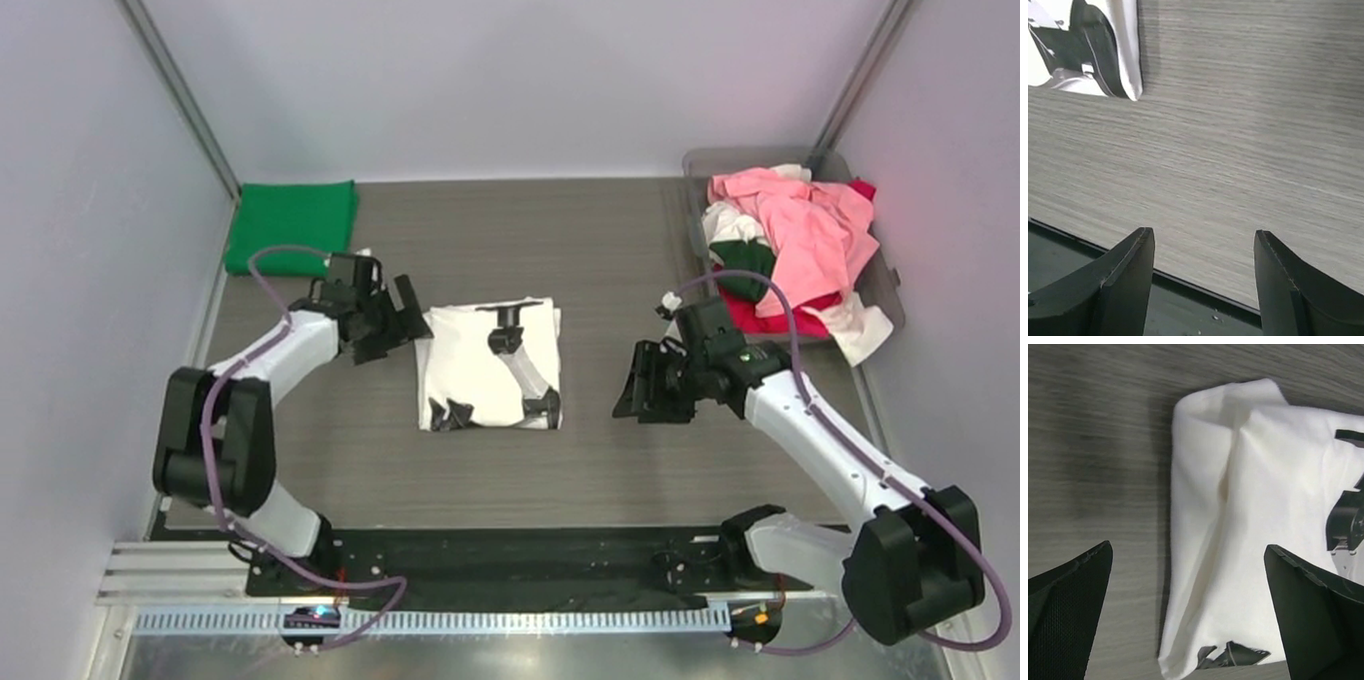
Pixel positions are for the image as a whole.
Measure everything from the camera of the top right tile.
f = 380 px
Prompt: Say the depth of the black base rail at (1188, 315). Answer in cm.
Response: It's about 32.7 centimeters away.

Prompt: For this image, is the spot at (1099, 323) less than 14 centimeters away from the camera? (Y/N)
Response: Y

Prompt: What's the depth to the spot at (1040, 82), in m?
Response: It's roughly 0.262 meters from the lens.

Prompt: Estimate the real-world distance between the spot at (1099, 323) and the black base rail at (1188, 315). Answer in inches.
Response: ~10.6 inches

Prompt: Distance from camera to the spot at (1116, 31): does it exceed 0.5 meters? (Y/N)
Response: N

